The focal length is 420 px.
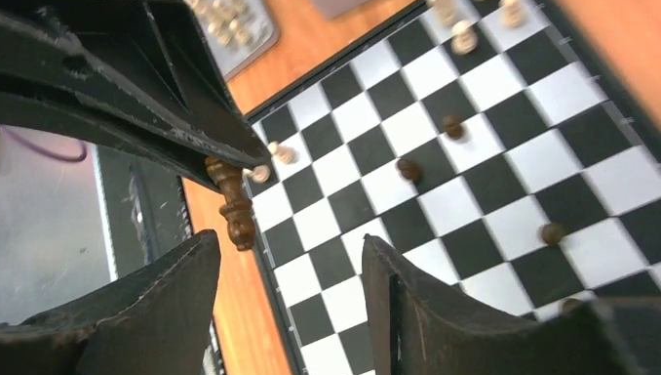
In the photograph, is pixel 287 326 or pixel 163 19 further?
pixel 287 326

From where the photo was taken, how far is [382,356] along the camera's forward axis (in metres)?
0.11

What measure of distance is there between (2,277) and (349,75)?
0.58m

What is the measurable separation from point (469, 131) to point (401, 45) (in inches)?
3.96

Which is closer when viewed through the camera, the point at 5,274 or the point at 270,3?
the point at 270,3

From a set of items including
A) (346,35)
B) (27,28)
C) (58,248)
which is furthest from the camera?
(58,248)

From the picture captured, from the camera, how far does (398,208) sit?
34.0cm

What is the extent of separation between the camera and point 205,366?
16.17 inches

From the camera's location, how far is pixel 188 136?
0.16 m

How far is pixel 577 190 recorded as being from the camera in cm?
29.2

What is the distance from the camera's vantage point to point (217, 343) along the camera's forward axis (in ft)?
1.34

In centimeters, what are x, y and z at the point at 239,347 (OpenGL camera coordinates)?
(-8.8, -15.4, -39.8)

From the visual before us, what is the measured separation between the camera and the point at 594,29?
1.077 ft

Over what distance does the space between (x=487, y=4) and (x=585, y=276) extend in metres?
0.22

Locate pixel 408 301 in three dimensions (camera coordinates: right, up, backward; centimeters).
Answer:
(1.5, -2.2, -8.4)

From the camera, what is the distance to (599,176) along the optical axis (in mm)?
289

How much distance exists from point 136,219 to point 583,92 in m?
0.46

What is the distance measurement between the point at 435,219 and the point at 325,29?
23.2 centimetres

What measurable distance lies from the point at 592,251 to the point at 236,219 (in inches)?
9.36

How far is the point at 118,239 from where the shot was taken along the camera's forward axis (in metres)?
0.49

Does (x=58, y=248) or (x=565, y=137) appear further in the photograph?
(x=58, y=248)

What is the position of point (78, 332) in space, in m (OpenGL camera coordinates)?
(-0.039, -0.022, -0.061)

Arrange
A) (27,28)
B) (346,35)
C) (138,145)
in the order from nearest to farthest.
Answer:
(27,28), (138,145), (346,35)
